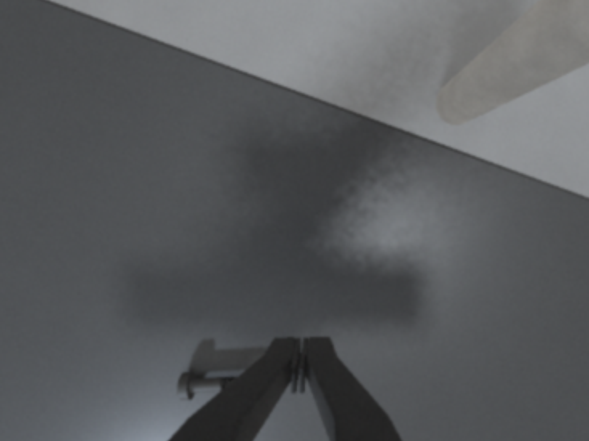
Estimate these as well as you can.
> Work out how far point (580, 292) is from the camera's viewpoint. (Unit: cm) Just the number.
20.4
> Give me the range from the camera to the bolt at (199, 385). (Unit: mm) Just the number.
219
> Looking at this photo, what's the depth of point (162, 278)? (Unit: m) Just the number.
0.228
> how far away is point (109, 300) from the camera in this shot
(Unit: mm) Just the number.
232
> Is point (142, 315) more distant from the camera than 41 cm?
no
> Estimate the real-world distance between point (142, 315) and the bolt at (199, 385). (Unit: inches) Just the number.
2.1
